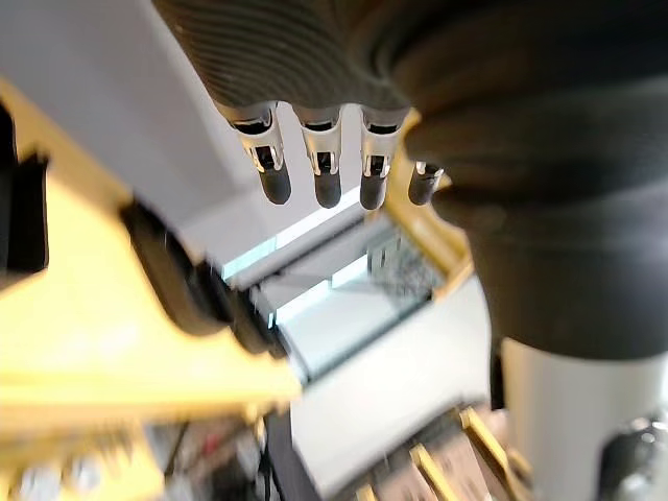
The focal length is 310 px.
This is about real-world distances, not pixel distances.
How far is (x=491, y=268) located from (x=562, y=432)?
0.175 feet

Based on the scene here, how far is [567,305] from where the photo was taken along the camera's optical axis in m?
0.072

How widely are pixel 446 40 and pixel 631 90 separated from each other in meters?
0.027

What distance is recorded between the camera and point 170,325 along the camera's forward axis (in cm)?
39.6

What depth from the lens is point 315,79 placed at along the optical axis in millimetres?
77

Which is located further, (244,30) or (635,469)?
(635,469)

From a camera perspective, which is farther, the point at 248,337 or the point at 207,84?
the point at 248,337

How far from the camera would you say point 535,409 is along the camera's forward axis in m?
0.089

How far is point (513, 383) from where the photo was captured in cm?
9.5

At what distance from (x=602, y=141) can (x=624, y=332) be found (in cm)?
4.4

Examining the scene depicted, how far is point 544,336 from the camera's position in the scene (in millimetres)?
79

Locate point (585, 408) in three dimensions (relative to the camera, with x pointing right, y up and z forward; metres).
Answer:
(0.060, -0.037, 0.079)

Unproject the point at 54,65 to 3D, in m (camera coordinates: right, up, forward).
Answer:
(-0.571, 0.382, 0.613)

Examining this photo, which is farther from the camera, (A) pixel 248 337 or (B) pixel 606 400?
(A) pixel 248 337

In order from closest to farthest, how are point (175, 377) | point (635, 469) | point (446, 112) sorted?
point (446, 112)
point (635, 469)
point (175, 377)

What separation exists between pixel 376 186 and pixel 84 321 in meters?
0.255

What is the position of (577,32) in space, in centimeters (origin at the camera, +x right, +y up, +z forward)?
(3.1, 3.0, 4.2)

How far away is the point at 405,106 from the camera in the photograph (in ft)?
0.269

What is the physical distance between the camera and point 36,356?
0.190 meters

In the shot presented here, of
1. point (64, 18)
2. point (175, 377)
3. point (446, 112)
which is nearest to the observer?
point (446, 112)

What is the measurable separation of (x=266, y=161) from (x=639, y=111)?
0.131 meters

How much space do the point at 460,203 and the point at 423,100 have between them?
0.023m

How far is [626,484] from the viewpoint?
8.8 centimetres
